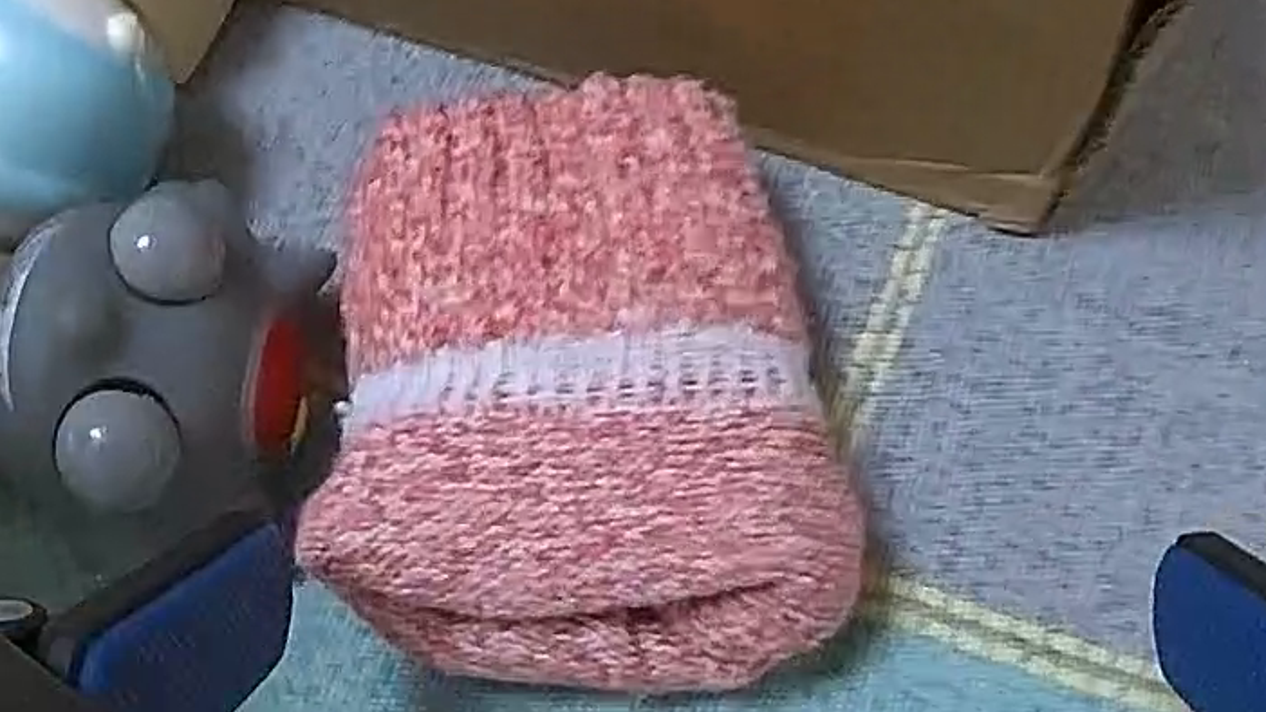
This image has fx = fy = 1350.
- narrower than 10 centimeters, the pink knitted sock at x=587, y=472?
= yep
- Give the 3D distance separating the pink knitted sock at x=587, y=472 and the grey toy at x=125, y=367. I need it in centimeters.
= 6.2
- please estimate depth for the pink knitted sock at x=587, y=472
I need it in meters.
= 0.157
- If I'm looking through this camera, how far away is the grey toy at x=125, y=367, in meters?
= 0.161
